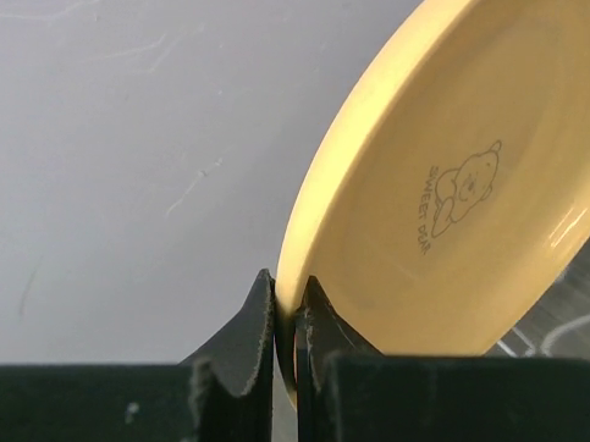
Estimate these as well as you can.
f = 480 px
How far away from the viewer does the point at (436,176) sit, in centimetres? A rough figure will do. 17cm
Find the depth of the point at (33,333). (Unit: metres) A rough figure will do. 0.39m
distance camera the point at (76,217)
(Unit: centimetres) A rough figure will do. 35cm
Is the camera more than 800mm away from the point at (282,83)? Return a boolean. false
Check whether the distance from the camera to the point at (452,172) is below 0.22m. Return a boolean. true
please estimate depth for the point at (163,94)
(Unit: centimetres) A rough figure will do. 32cm
